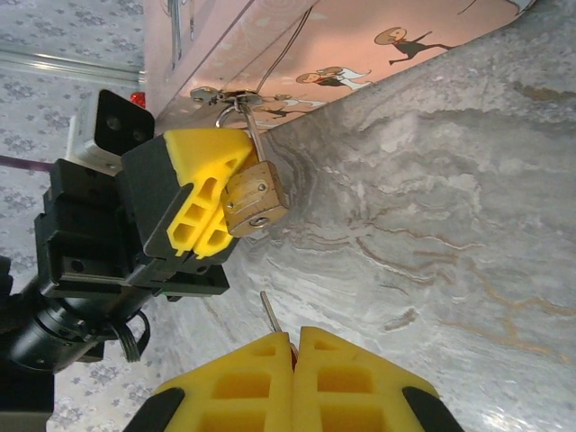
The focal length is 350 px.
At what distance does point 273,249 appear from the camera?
28.3 cm

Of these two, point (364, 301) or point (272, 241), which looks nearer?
point (364, 301)

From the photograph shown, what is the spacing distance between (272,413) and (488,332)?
0.115 metres

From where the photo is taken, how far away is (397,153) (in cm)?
17.3

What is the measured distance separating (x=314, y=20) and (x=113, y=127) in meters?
0.152

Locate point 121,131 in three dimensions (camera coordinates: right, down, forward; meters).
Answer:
(-0.104, -0.052, 0.215)

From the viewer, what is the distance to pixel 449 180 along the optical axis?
149mm

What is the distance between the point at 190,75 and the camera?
160 mm

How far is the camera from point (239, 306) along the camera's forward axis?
1.127 feet

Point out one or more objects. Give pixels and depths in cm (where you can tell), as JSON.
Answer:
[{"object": "key", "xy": [268, 311]}, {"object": "padlock", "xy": [256, 202], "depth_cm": 15.6}]

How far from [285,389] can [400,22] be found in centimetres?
11.8

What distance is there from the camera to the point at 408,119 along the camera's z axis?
0.166 metres

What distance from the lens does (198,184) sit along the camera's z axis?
15.7 cm

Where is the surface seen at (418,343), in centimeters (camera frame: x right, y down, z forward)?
(6.1, 6.0, 16.5)

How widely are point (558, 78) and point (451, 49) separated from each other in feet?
0.148

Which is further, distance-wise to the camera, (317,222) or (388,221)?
(317,222)

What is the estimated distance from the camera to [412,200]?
0.166 metres
